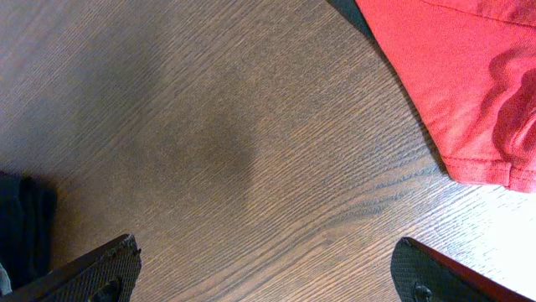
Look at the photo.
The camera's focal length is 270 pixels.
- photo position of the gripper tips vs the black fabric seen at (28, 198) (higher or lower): lower
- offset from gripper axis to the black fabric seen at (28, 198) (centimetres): left: 24, down: 9
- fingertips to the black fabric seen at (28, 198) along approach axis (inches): 6
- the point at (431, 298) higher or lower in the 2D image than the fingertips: lower
